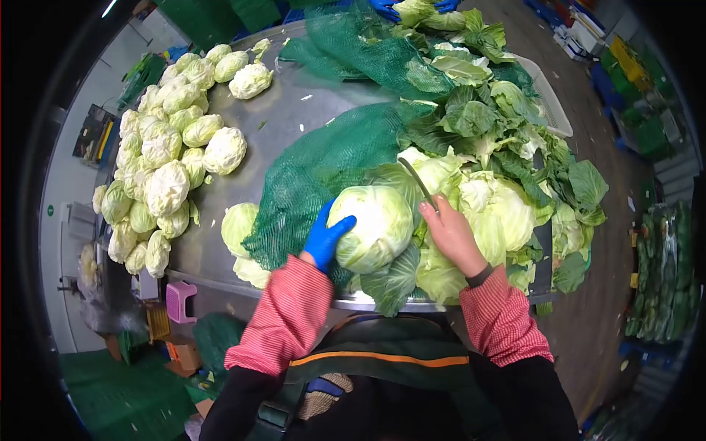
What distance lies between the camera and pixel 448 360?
0.228m

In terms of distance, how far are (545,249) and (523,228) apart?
0.181 metres

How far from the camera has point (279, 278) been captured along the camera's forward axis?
1.088ft

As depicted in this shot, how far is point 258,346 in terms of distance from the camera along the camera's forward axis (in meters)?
0.269

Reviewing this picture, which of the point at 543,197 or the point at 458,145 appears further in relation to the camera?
the point at 458,145

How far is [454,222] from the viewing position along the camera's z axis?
343mm

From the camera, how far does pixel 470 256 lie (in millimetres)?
326

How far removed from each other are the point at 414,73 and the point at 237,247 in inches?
25.37

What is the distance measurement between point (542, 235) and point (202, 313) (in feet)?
7.379

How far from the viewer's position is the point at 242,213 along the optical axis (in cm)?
48.0

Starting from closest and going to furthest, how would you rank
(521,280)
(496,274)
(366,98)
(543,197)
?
1. (496,274)
2. (543,197)
3. (521,280)
4. (366,98)

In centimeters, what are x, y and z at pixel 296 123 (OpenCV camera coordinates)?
(-20.9, -30.9, 58.6)

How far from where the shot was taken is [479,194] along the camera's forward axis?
0.405 meters

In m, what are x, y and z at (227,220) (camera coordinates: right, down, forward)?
(-0.351, -0.022, 0.487)

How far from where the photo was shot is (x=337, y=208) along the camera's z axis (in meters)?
0.388

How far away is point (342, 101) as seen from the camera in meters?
0.572

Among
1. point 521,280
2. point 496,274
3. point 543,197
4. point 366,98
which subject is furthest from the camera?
point 366,98

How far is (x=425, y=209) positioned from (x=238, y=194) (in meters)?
0.527

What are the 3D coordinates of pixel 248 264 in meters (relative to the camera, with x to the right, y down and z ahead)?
(-0.320, 0.095, 0.541)

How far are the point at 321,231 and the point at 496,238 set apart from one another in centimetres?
33.8

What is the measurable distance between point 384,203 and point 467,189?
172 millimetres

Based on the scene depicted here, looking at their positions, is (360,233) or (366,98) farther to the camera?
(366,98)

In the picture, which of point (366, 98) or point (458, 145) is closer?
point (458, 145)
